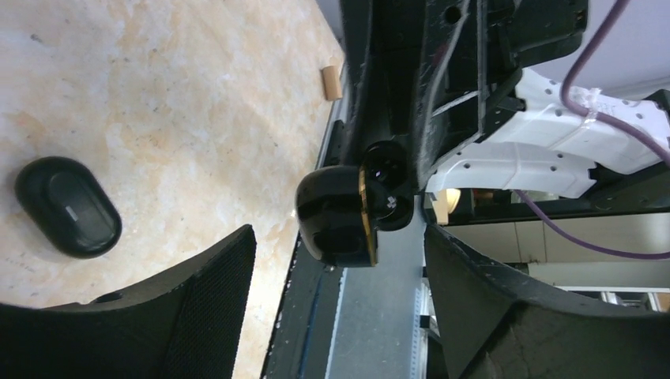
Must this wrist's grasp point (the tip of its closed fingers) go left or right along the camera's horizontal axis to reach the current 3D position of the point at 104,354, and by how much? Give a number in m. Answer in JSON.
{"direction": "left", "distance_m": 0.039}

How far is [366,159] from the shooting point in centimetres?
14.3

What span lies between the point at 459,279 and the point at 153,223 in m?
0.25

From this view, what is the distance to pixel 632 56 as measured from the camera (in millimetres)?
596

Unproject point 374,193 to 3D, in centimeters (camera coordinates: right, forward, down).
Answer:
(1.3, 13.4, 0.1)

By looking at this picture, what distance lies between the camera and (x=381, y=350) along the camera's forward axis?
61.1cm

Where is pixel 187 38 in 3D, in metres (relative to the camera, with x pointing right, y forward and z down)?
(-0.143, 0.317, -0.142)

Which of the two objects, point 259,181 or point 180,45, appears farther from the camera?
point 259,181

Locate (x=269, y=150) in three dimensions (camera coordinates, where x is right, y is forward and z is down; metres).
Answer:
(-0.084, 0.406, -0.046)

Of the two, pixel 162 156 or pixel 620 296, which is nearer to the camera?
pixel 162 156

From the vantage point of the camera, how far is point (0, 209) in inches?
7.49

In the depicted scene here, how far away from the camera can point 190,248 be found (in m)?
0.29

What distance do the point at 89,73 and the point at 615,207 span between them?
1.809ft

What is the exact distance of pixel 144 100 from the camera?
0.895 ft

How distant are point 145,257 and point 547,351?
10.78 inches

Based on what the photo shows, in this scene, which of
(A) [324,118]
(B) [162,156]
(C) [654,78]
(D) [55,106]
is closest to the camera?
(D) [55,106]

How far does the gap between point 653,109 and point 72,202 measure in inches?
19.91

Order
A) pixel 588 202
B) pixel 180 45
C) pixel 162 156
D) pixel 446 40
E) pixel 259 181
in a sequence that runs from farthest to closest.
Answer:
pixel 588 202
pixel 259 181
pixel 180 45
pixel 162 156
pixel 446 40

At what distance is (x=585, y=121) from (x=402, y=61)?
23.9cm

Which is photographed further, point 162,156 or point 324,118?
point 324,118

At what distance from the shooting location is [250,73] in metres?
0.39

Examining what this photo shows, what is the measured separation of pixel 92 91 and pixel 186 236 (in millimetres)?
130

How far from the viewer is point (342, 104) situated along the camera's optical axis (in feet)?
1.92

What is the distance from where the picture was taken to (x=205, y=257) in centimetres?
10.5

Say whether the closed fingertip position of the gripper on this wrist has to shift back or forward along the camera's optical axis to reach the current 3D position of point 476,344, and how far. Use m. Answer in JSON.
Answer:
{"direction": "back", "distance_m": 0.057}

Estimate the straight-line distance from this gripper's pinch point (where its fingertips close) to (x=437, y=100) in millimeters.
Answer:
74

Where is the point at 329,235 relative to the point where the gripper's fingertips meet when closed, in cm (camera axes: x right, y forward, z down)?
(-0.4, -1.3, -0.1)
